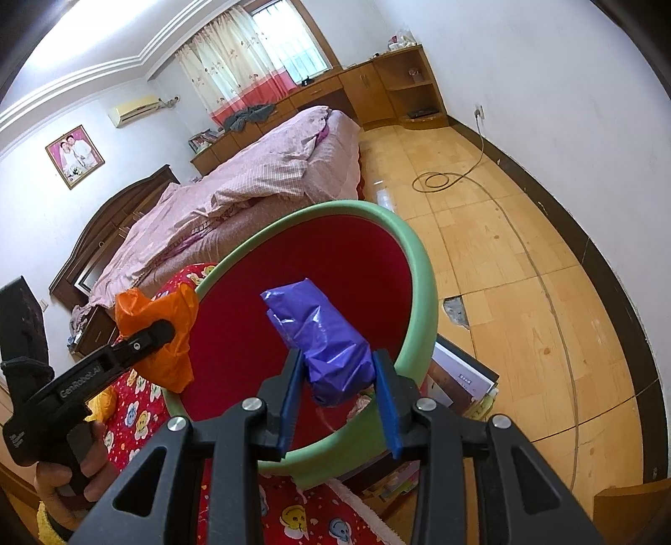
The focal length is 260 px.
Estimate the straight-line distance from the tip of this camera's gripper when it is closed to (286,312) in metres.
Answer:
0.04

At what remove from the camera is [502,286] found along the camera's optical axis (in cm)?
70.9

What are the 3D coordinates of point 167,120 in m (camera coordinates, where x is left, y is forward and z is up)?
(2.416, 2.458, 2.441)

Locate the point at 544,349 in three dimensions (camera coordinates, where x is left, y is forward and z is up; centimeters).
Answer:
(-56.6, 52.0, -15.8)

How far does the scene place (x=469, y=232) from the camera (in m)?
0.92

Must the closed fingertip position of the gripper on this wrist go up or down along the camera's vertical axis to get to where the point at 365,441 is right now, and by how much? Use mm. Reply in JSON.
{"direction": "down", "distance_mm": 41}

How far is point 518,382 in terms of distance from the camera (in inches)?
20.08

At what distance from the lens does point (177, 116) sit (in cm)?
263.1

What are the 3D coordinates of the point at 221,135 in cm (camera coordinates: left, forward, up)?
(157.8, 279.5, 214.3)

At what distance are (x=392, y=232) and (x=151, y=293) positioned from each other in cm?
138.1

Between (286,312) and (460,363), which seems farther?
(460,363)

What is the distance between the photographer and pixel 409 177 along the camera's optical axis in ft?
4.65

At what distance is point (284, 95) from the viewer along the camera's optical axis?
2.47 m

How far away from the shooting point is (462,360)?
34.9cm

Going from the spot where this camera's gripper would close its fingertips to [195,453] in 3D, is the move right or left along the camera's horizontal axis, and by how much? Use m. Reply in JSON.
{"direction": "left", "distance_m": 0.044}

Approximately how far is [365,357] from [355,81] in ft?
9.76

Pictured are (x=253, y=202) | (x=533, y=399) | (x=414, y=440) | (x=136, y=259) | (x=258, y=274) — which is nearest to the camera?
(x=414, y=440)

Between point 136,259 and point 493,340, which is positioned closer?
point 493,340

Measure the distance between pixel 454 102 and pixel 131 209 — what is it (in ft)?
10.20

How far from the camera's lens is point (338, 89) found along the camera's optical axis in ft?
7.27

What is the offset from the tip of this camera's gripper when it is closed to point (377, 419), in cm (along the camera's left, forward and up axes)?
(-1.9, -1.2, -2.8)

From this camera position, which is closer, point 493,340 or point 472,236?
point 493,340

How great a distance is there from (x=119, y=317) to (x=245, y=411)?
0.526 ft

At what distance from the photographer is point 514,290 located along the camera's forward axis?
0.68 metres

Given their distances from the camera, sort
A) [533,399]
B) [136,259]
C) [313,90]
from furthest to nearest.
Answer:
[313,90]
[136,259]
[533,399]

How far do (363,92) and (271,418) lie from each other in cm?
299.4

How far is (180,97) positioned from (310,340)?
170.35 inches
